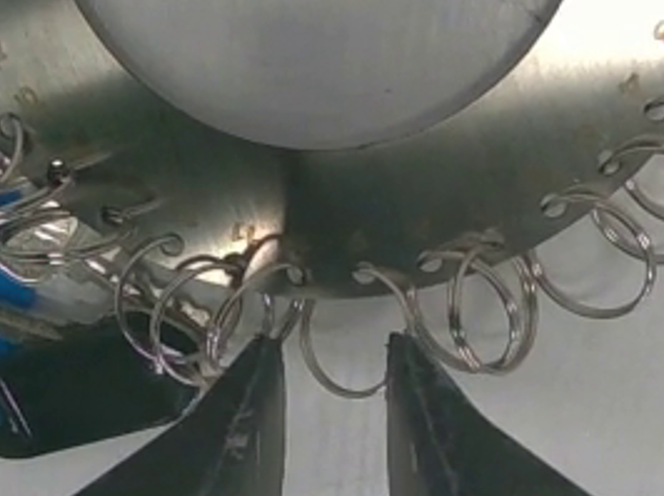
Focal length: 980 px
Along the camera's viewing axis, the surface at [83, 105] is 0.166 m out.
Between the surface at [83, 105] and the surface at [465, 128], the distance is 0.065 m.
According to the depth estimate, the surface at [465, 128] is 0.163 m from the camera.
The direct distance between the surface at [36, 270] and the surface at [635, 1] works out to 0.113 m.
